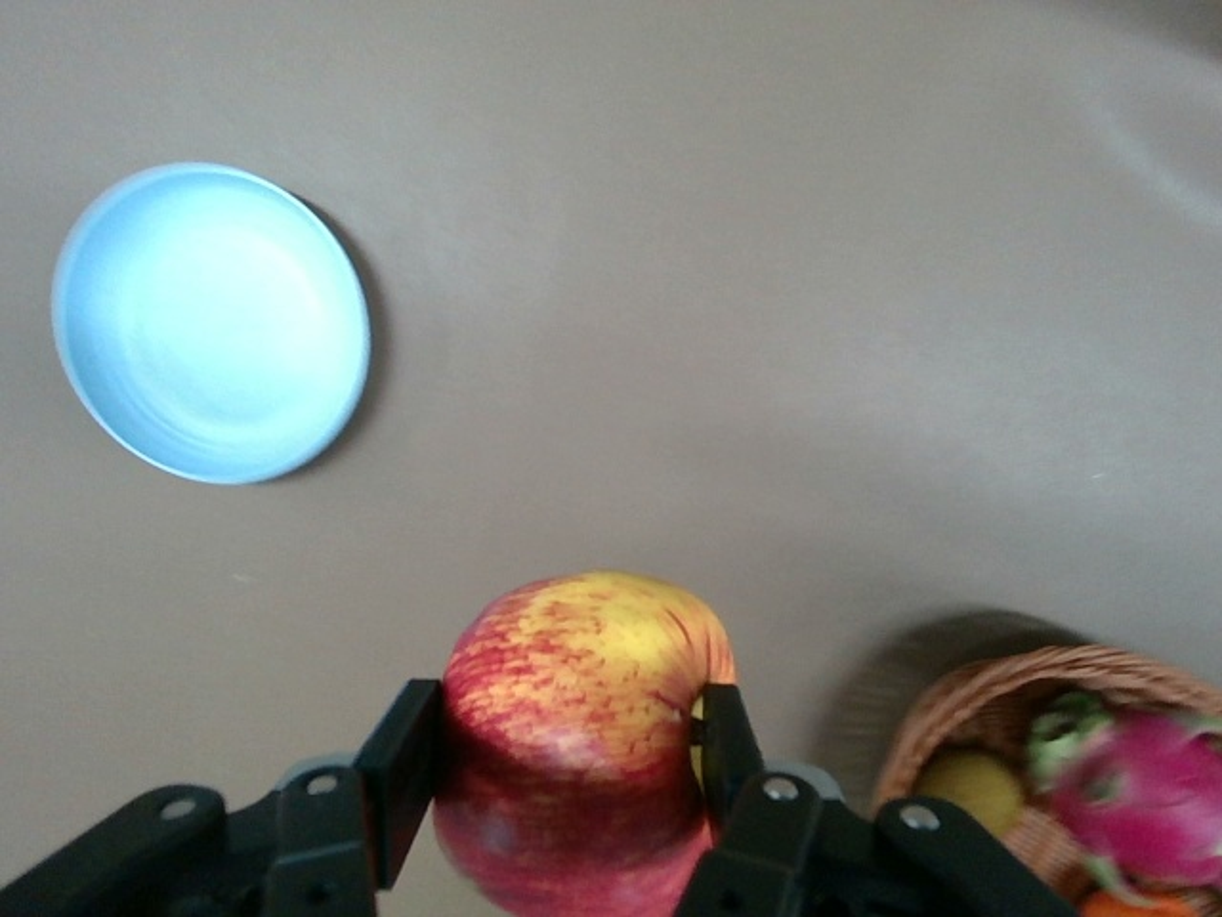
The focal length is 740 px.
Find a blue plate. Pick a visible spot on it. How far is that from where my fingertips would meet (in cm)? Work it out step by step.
Where the fingertips would meet: pixel (570, 746), depth ≈ 16.4 cm
Blue plate: pixel (210, 321), depth ≈ 48.3 cm
Forward = object depth − fingertip depth = 48.3 − 16.4 = 31.9 cm
Right of the fingertips ≈ -25.6 cm
Down from the fingertips ≈ -15.7 cm
Total distance = √(forward² + right² + down²) = √(31.9² + (-25.6)² + (-15.7)²) = 43.8 cm
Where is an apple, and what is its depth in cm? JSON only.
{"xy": [579, 736], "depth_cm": 13.3}
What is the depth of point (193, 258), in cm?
47.5
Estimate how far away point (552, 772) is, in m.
0.13
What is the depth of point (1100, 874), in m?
0.49
